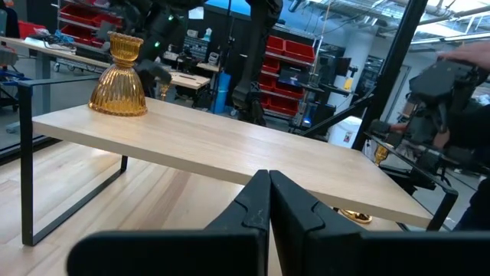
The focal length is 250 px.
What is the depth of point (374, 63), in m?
3.704
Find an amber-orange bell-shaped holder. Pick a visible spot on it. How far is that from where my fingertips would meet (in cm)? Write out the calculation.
Where the fingertips would meet: at (270, 183), depth: about 11.0 cm
Amber-orange bell-shaped holder: at (118, 94), depth: about 28.9 cm
Forward = object depth - fingertip depth = 28.9 - 11.0 = 17.9 cm
Right of the fingertips: about -16.1 cm
Down from the fingertips: about -7.3 cm
Distance = sqrt(forward^2 + right^2 + down^2) = sqrt(17.9^2 + (-16.1)^2 + (-7.3)^2) = 25.2 cm
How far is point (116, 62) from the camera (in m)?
0.290
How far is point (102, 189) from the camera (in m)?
0.390
